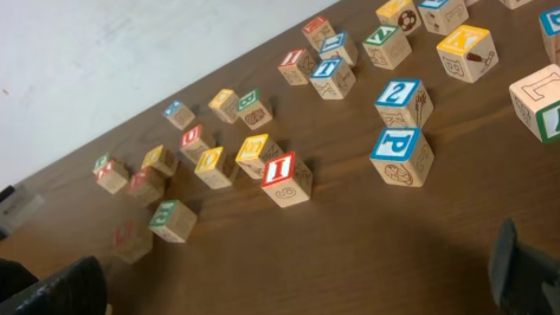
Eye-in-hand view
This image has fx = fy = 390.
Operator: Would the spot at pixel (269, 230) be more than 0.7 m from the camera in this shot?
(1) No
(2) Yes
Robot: 1
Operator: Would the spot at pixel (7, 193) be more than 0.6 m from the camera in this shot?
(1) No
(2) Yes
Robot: 1
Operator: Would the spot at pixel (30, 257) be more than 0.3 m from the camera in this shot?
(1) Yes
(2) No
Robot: 1
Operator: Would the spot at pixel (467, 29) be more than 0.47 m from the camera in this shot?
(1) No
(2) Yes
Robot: 1
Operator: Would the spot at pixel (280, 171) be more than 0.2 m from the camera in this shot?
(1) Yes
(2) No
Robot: 1
